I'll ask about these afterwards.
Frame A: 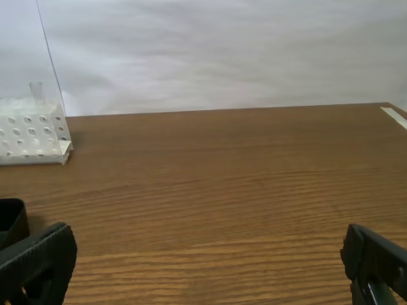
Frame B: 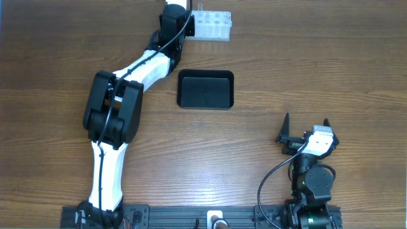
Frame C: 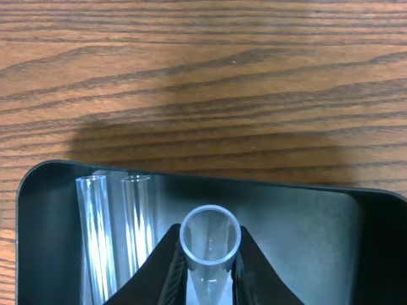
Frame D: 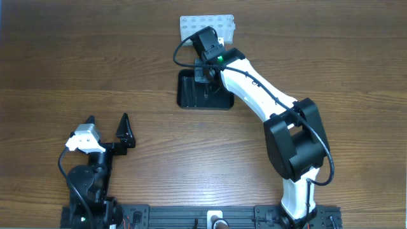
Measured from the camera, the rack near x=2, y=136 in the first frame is 0.412 m away.
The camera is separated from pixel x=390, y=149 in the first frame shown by 0.499 m.
